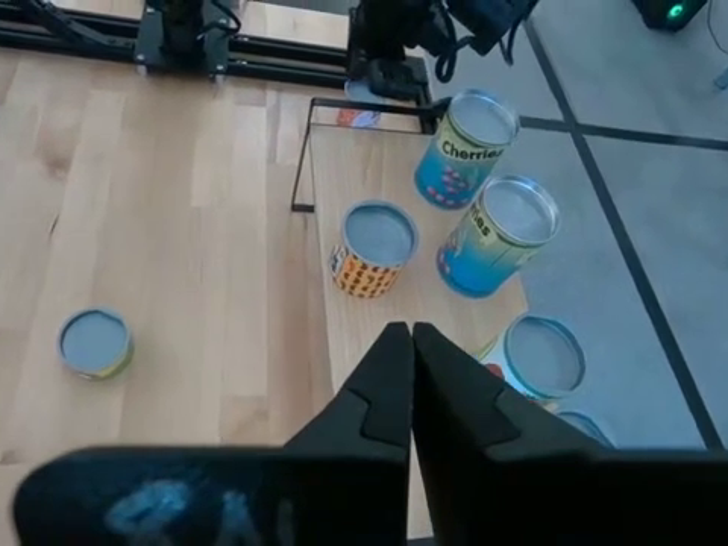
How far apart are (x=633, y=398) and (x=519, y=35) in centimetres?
195.8

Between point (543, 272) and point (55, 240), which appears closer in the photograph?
point (55, 240)

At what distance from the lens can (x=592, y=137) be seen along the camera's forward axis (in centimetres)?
231.7

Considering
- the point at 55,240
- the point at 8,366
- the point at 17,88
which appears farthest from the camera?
the point at 17,88

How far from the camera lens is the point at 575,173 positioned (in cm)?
214.9

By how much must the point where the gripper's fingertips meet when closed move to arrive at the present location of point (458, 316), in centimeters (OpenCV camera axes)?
(7.8, 2.2, 34.0)

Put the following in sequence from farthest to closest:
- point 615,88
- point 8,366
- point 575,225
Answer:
point 615,88 > point 575,225 > point 8,366

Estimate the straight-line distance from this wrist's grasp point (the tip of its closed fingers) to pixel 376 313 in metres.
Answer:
0.321

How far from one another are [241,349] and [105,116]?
37.6 cm

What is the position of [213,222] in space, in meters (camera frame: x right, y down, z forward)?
(-0.187, -0.063, 0.603)

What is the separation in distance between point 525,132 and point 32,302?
211.4cm

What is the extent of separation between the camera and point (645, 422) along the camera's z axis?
1.611 metres

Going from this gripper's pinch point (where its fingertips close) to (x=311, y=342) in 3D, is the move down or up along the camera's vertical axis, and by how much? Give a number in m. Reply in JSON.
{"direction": "down", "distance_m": 0.061}

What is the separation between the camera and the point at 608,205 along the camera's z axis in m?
2.104

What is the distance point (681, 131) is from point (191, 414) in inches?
113.66

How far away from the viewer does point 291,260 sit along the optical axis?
1.985ft

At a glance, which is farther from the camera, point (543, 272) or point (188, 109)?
point (543, 272)

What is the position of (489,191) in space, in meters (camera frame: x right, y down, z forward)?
(0.102, -0.066, 0.402)

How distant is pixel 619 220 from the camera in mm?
2072

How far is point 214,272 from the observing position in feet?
1.871

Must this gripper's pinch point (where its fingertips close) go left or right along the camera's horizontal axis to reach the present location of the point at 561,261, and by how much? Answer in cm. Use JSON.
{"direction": "right", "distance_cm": 74.1}

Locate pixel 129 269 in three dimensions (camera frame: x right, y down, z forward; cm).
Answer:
(-26.4, -0.4, 54.6)

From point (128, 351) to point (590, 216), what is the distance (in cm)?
197.0

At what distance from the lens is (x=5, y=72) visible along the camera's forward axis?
634 mm

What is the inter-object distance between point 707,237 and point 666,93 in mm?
1010

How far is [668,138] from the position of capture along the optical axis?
2472 millimetres
